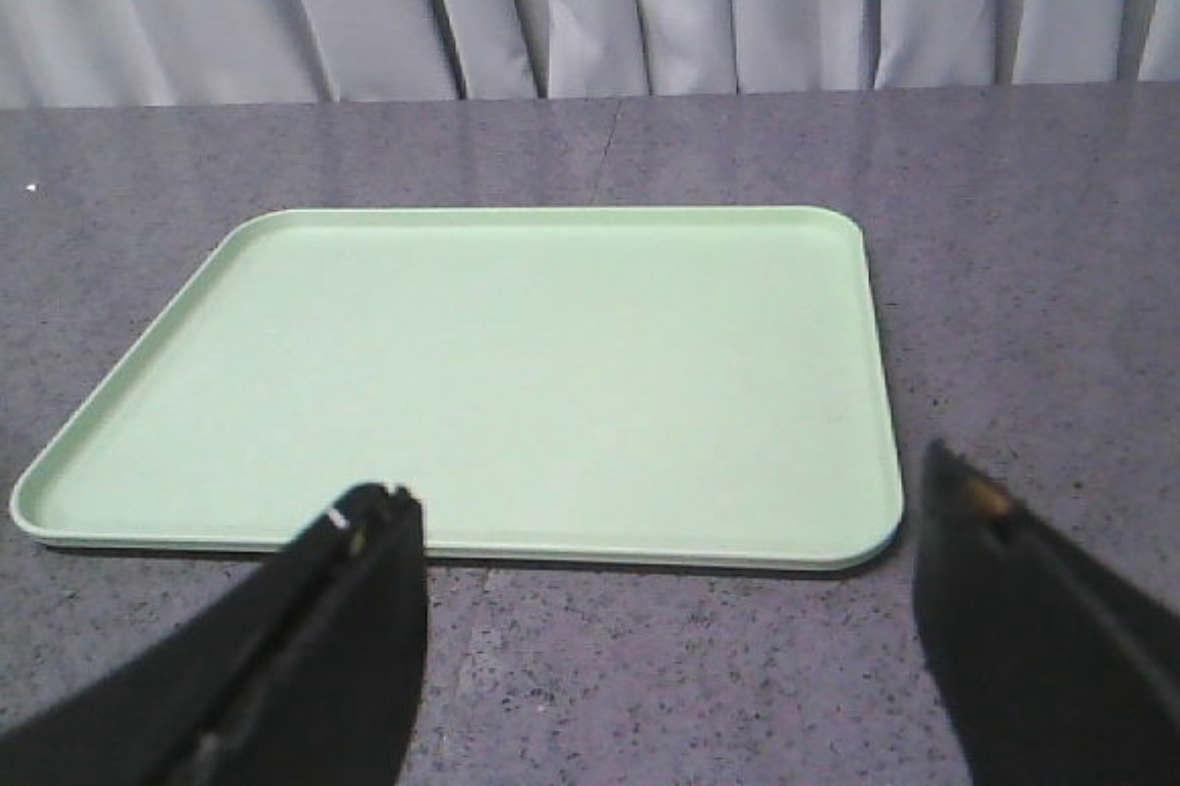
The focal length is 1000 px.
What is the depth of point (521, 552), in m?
0.395
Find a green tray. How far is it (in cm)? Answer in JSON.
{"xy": [593, 383], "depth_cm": 48.0}
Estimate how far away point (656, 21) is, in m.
0.765
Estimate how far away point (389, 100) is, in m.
0.811
